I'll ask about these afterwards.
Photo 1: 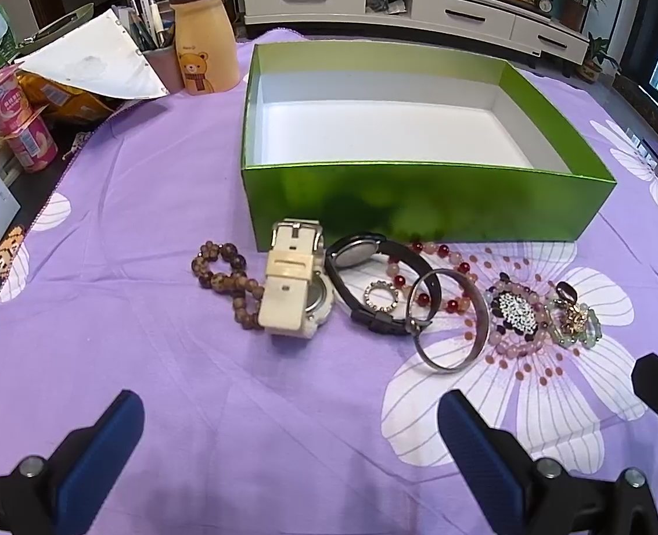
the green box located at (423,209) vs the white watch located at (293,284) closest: The white watch
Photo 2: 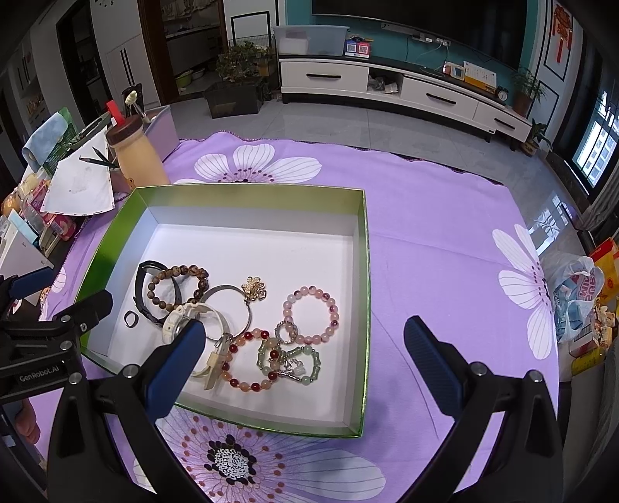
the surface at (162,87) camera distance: 169.8 cm
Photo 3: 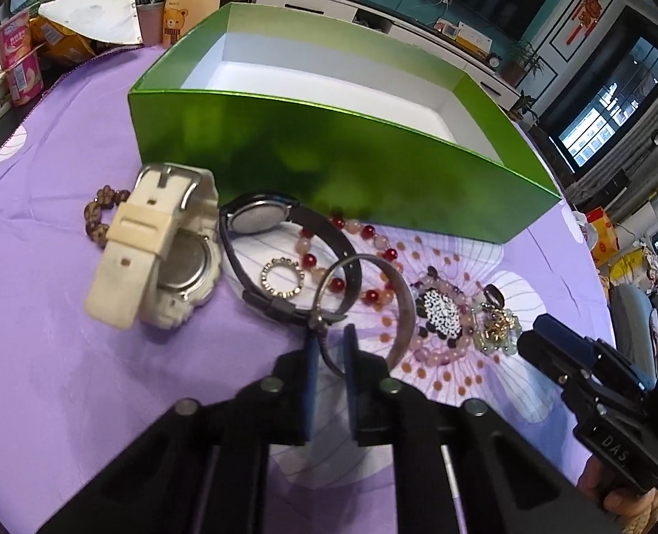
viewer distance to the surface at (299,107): 9.4 cm
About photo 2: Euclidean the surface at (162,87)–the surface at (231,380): 277.5 cm
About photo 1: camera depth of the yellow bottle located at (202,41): 31.7 cm
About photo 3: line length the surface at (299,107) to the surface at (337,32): 20.6 cm
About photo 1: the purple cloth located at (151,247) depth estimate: 23.7 cm
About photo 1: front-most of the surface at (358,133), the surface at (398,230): The surface at (398,230)
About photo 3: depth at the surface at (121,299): 6.2 cm
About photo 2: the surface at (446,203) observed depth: 31.3 cm
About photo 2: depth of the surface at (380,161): 36.7 cm
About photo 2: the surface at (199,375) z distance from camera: 18.4 cm
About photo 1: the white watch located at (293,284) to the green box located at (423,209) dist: 10.6 cm
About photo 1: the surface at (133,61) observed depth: 32.1 cm
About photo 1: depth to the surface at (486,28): 149.4 cm
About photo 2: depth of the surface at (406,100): 130.6 cm
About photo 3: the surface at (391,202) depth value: 15.4 cm
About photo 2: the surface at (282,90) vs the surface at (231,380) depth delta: 123.5 cm
